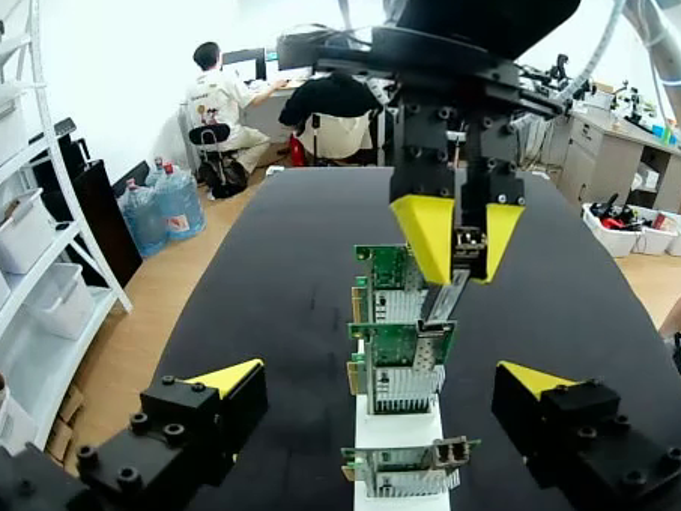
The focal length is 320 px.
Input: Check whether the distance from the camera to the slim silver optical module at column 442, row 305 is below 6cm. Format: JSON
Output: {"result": false}
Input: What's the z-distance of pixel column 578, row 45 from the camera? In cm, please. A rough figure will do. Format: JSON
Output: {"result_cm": 184}
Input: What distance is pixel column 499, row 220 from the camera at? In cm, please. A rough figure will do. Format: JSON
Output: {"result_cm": 15}
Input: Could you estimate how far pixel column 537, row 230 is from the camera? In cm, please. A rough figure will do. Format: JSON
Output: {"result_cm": 48}
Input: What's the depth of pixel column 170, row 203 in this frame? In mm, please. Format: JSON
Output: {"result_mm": 1744}
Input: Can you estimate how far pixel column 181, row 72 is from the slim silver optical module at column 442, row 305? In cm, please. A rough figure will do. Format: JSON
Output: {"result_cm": 302}
